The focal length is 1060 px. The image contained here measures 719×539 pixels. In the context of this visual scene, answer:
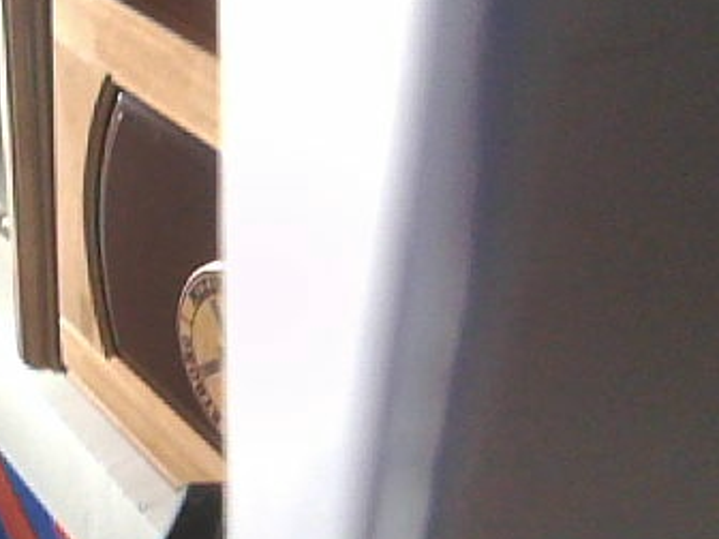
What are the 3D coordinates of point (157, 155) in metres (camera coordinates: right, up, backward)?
(-0.158, 0.091, -0.823)

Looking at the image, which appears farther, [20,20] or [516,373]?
[20,20]

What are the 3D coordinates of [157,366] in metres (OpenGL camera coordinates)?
(-0.177, -0.086, -0.920)

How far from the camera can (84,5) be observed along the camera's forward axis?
0.849 meters

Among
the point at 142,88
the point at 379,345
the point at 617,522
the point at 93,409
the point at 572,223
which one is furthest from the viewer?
the point at 93,409

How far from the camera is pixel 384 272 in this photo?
6.3cm

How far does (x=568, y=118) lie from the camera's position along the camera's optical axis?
33.2cm

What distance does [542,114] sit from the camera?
330mm

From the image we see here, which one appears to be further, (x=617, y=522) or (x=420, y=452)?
(x=617, y=522)

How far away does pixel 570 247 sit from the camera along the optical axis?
351 mm

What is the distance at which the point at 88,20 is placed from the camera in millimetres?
850

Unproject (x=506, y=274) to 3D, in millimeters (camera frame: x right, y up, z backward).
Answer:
(50, -2, -372)

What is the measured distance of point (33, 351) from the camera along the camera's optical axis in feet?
3.571

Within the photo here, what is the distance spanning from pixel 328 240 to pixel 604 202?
0.273 m

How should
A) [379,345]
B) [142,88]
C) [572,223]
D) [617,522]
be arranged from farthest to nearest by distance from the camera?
[142,88] → [572,223] → [617,522] → [379,345]

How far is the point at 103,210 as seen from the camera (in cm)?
91.9

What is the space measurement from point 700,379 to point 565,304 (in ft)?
0.210

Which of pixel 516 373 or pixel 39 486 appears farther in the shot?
pixel 39 486

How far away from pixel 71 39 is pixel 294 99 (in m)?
0.867

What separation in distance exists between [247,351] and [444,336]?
18 millimetres

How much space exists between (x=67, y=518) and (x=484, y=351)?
37.66 inches

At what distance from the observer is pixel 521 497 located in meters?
0.341

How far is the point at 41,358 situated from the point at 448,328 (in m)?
1.079
